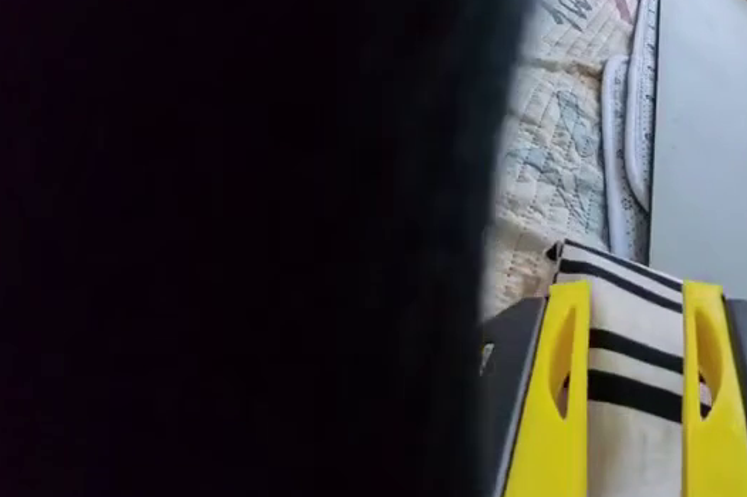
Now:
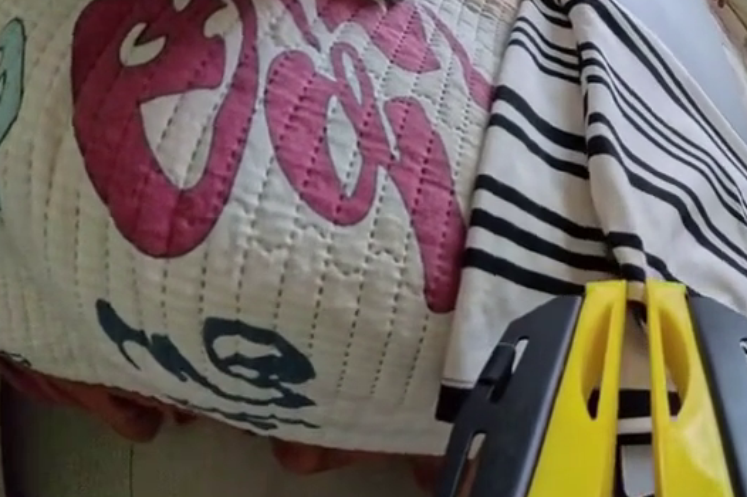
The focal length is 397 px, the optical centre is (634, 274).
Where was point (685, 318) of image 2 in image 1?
moved
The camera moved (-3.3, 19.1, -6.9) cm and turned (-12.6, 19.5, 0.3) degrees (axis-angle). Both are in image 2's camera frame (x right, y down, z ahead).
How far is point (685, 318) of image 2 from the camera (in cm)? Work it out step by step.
In image 1: it moved, so can't triangulate
Depth ≈ 10.6 cm
